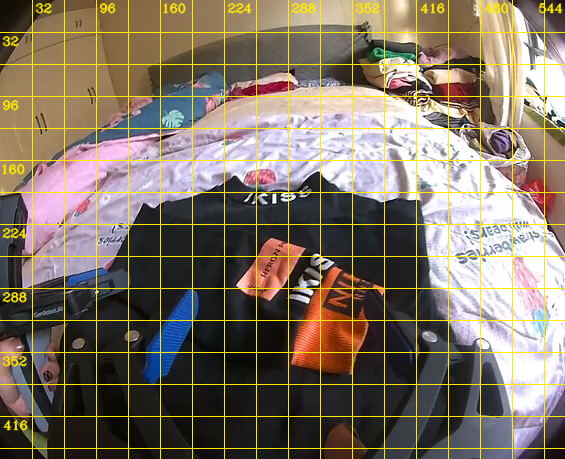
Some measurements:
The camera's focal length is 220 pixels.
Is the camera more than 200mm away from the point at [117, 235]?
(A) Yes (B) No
A
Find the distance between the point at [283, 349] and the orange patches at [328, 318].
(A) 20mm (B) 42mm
B
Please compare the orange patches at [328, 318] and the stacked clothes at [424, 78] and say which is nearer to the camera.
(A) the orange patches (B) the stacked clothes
A
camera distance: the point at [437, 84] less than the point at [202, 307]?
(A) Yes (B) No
B
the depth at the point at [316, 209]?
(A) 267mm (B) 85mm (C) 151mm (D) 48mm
A
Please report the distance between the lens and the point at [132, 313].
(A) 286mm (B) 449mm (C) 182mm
C
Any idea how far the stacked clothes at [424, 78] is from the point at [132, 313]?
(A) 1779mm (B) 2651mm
A
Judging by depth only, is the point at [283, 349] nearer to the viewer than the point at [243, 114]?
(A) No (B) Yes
B
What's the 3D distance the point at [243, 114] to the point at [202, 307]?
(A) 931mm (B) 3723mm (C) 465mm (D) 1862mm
A
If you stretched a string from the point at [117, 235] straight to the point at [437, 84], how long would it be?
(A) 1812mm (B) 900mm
A
